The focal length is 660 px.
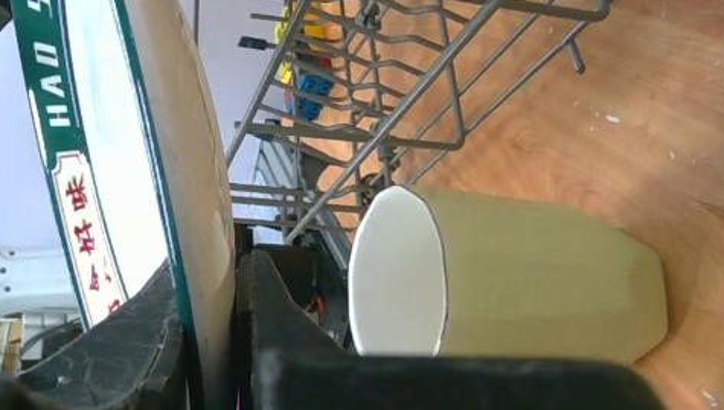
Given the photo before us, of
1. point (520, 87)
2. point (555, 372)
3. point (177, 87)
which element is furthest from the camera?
point (520, 87)

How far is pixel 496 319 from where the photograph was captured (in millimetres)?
242

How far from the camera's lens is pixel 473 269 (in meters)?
0.24

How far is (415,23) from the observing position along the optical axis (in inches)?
20.07

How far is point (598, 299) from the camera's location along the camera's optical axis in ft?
0.87

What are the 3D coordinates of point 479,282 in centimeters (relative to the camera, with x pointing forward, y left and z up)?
(24.0, -4.0, -2.7)

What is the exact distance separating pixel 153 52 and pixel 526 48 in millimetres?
327

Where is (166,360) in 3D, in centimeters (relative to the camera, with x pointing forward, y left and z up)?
(8.1, 2.5, -2.0)

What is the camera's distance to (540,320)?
9.89 inches

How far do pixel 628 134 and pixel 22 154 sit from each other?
2.400 feet

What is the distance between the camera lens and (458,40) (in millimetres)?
267

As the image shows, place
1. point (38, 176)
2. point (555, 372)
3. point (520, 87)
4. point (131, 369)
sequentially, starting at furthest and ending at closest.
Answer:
1. point (38, 176)
2. point (520, 87)
3. point (131, 369)
4. point (555, 372)

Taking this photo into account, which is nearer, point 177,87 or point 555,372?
point 555,372

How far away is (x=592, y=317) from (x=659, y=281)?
43mm

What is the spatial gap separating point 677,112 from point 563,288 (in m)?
0.10

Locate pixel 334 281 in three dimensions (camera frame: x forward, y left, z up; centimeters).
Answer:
(60.7, 2.7, -6.9)

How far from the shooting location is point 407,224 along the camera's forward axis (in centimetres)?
29.2

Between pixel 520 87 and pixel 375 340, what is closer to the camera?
pixel 375 340

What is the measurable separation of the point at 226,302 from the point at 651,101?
0.846ft

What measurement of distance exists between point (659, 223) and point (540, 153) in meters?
0.09

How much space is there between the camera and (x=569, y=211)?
0.29 meters

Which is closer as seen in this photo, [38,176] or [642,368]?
[642,368]

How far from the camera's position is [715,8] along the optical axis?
0.923ft
